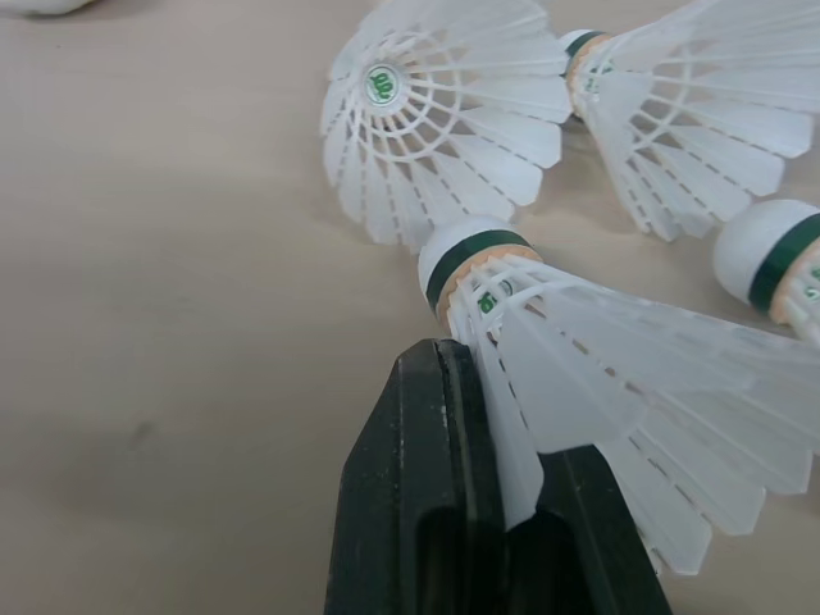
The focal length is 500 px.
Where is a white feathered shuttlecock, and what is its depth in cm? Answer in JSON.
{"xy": [449, 99], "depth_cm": 14.0}
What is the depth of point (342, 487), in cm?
6.1
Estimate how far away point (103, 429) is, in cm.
9.9
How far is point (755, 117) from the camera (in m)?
0.129
